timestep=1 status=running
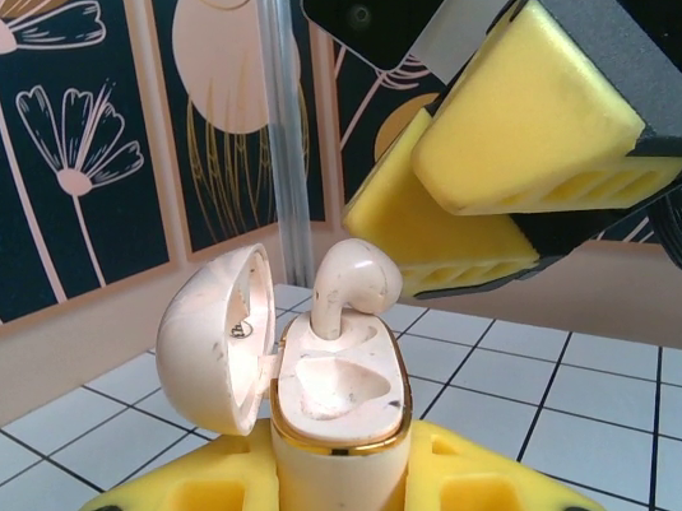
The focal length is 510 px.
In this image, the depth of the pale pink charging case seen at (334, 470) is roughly 2.6 inches.
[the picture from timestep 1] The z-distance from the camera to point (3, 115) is 20.4 inches.
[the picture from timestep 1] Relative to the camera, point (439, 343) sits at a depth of 26.1 inches.
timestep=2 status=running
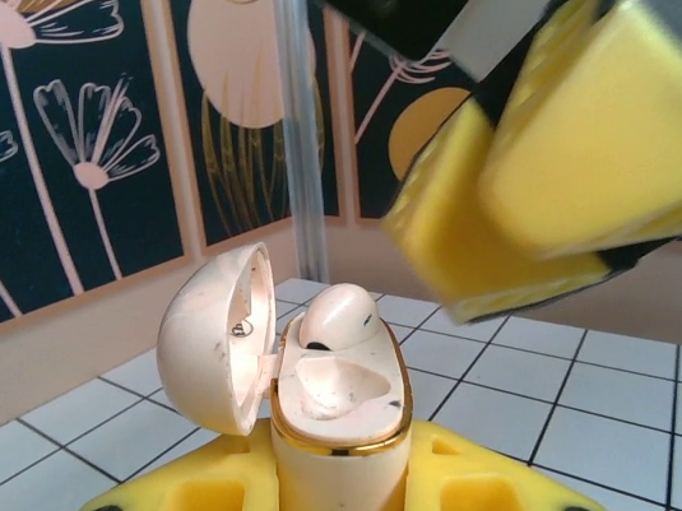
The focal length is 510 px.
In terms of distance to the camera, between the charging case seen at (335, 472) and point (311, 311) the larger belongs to point (311, 311).
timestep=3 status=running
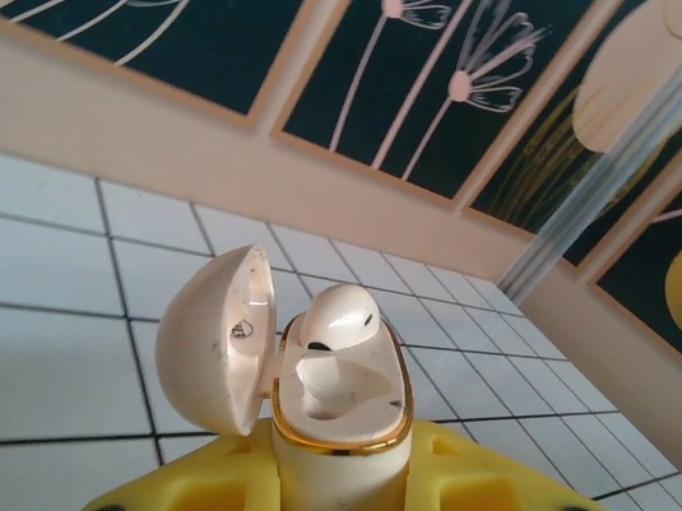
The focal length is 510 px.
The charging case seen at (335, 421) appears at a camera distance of 2.8 inches.
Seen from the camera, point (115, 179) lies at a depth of 19.5 inches.
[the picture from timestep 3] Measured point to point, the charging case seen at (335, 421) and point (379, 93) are 21.7 inches apart.
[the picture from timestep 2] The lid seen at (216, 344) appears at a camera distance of 2.6 inches.
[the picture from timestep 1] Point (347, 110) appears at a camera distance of 32.8 inches.
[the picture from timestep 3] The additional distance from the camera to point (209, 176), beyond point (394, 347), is 17.7 inches.
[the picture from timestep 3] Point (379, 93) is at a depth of 22.8 inches.
